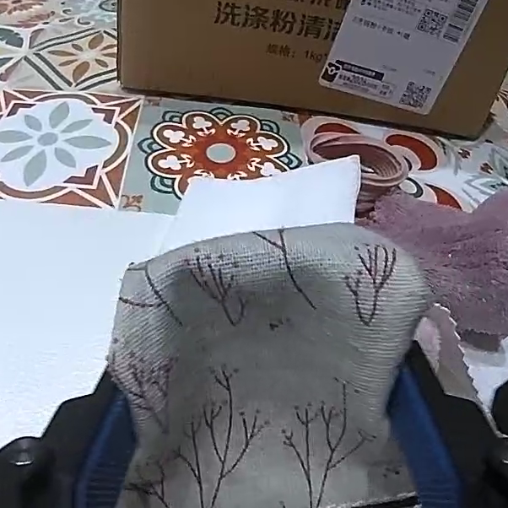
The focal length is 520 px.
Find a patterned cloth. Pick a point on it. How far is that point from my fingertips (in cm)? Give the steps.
Where the fingertips would meet: at (266, 356), depth ≈ 13.1 cm
Patterned cloth: at (256, 353), depth ≈ 11.0 cm
Ahead = object depth - fingertip depth = 11.0 - 13.1 = -2.1 cm
Right of the fingertips ≈ -0.2 cm
Down from the fingertips ≈ -0.6 cm
Distance = sqrt(ahead^2 + right^2 + down^2) = sqrt((-2.1)^2 + (-0.2)^2 + (-0.6)^2) = 2.2 cm
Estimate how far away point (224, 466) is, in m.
0.12
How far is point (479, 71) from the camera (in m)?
0.28
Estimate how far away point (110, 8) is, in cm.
38.4
